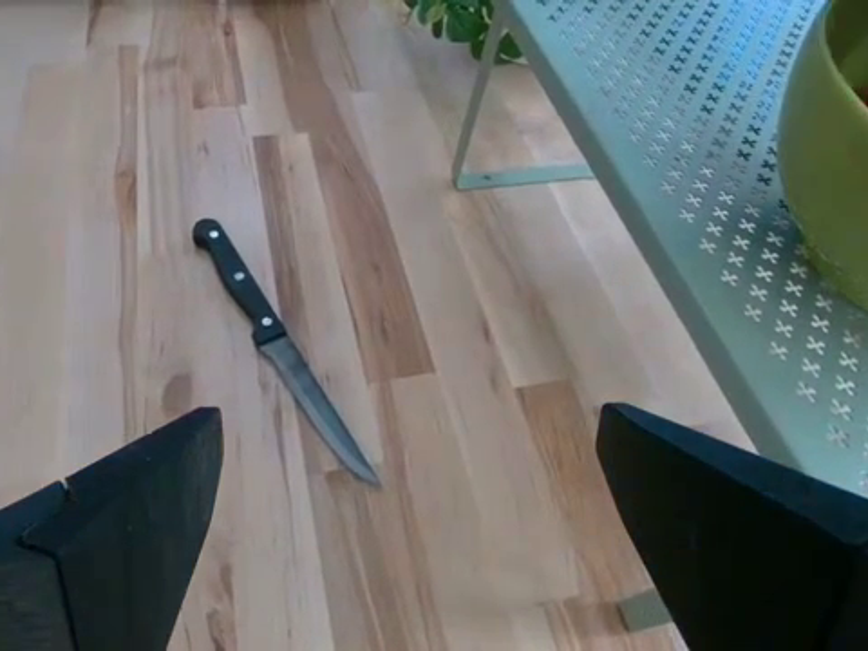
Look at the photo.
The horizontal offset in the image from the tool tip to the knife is 6.8 cm to the left.
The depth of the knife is 35.5 cm.
